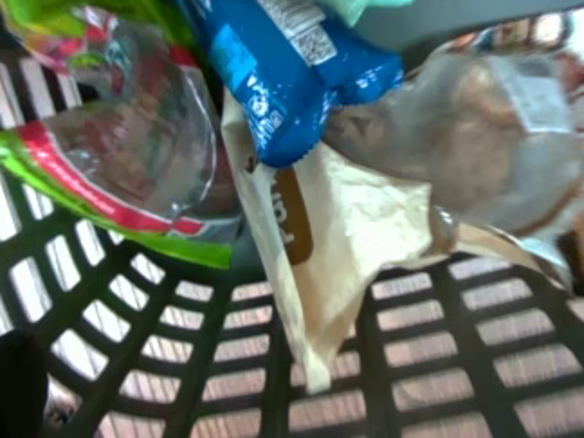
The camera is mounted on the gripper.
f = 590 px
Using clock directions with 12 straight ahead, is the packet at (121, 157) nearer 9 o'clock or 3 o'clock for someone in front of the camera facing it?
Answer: 3 o'clock
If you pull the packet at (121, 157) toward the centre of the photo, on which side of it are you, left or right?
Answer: Right
